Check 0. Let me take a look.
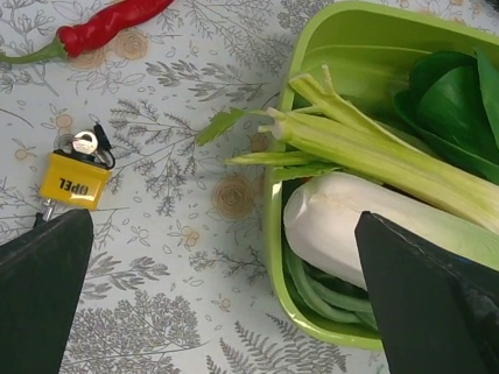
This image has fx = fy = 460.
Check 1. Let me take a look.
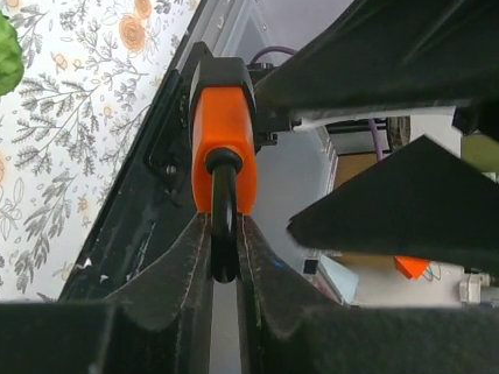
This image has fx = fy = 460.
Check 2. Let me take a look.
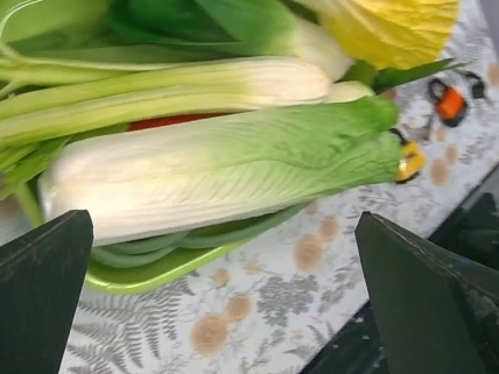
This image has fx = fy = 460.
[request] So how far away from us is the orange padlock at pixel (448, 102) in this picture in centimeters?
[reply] 64.7
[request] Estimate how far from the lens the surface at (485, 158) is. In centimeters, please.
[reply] 72.8
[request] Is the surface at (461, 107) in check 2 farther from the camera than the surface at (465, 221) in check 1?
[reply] yes
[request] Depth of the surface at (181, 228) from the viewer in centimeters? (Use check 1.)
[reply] 54.5
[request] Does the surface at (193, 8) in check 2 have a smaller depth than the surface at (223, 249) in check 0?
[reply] yes
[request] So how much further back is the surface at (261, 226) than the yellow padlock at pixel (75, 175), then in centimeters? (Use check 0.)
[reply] 7.7
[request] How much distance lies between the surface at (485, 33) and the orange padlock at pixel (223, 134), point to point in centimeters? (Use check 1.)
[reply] 7.2
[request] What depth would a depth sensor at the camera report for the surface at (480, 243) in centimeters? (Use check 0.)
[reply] 32.9
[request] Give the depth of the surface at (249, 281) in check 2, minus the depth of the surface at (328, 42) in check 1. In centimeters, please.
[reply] 36.3
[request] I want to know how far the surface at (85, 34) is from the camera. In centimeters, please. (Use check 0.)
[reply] 35.3
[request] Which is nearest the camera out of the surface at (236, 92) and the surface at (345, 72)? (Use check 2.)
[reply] surface at (236, 92)
